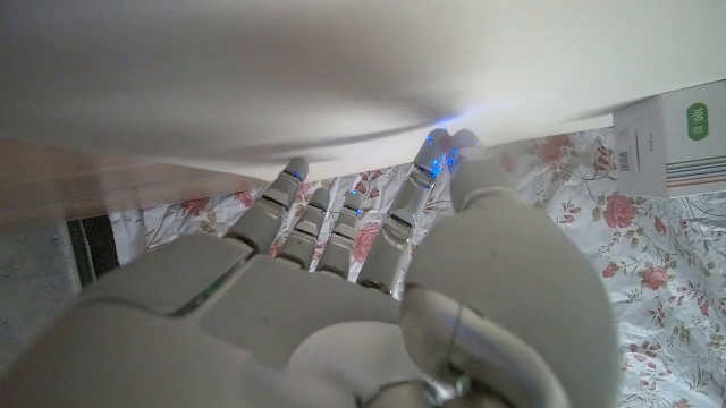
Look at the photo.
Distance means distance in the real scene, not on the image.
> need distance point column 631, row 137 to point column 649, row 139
1.7 centimetres
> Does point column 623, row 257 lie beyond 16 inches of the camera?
Yes
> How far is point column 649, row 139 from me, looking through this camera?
20.4 centimetres
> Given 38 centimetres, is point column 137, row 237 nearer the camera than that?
No
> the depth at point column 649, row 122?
20.3 centimetres
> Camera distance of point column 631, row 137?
22.0 centimetres
